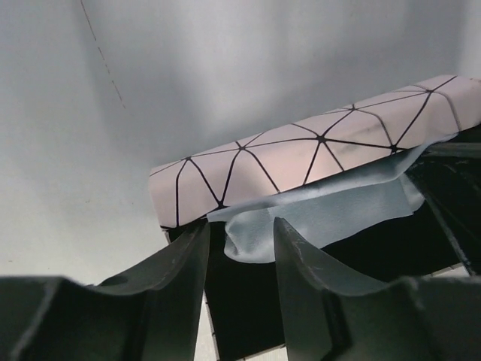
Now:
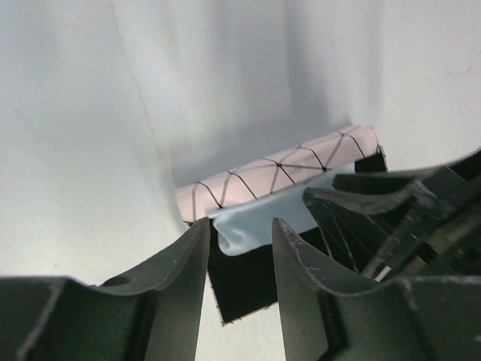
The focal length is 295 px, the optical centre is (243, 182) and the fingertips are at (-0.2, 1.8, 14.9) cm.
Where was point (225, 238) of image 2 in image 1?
[233, 241]
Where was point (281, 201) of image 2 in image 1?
[322, 198]
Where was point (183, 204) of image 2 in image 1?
[161, 198]
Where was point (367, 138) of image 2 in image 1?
[472, 99]
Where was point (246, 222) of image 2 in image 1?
[263, 225]
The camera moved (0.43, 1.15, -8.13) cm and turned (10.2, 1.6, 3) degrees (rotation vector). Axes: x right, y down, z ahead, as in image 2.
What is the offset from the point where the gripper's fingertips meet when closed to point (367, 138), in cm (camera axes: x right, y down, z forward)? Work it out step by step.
Match in image 1: (472, 99)
Lens distortion: small
With the camera's turn undone = (472, 99) rotated by (-10.2, -1.6, -3) degrees = (448, 144)
Parallax in x = 448 - 367 = 81 px
Pixels from centre = 448 - 243 = 205 px
Depth = (focal length * move right - pixels from centre * move ahead) / parallax = (295 * 0.43 - 205 * (-8.13)) / 81 = (126.85 - (-1666.65)) / 81 = 1793.5 / 81 = 22.1 cm
Right of the camera ~ 9.5 cm
Down from the camera ~ -3.3 cm
Offset = (right, down, depth) - fingertips = (9.5, -3.3, 22.1) - (-0.2, 1.8, 14.9) = (9.7, -5.1, 7.2) cm
Is that point where the fingertips would close? no
